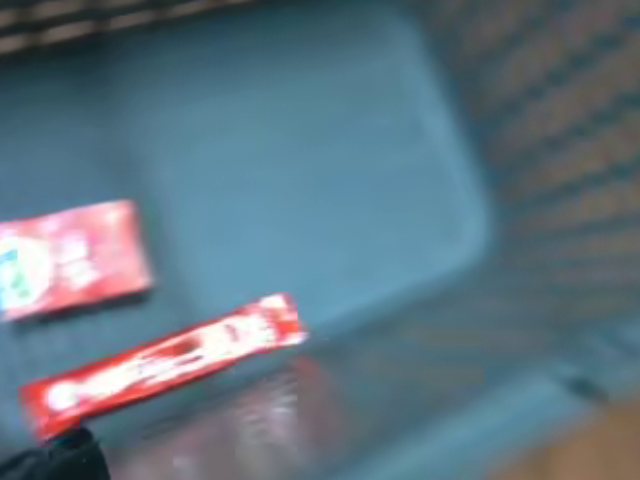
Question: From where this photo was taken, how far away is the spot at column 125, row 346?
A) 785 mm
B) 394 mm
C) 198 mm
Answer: B

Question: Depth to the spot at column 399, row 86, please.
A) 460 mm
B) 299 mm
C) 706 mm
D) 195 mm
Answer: A

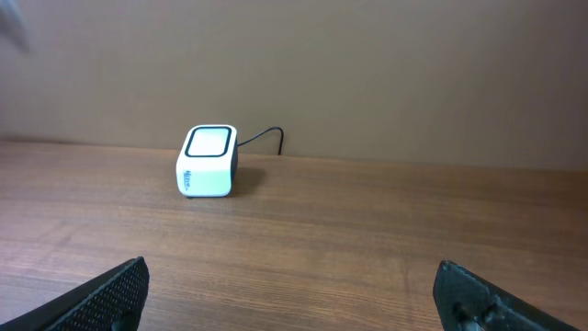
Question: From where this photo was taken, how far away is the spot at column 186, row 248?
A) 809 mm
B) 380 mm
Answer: B

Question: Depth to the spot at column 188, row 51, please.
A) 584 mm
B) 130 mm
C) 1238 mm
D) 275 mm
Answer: A

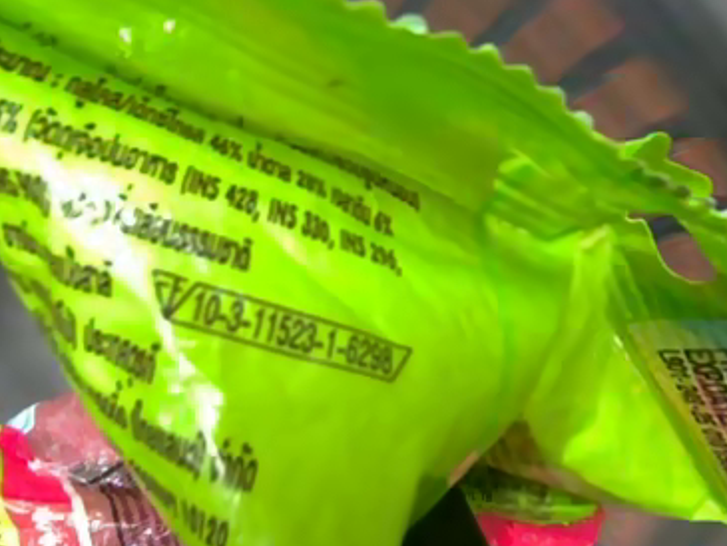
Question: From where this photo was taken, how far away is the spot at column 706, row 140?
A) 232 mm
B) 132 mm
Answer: A

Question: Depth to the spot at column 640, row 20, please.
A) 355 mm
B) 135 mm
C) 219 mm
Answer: C

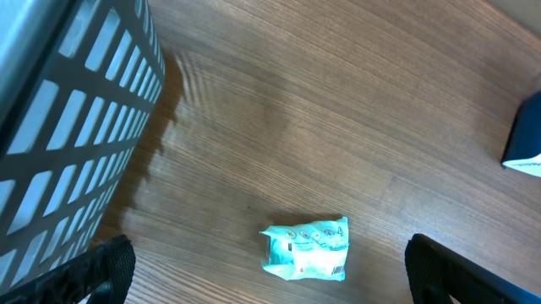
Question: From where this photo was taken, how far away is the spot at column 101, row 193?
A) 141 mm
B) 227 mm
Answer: B

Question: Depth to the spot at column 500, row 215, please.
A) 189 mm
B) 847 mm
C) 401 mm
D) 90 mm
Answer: C

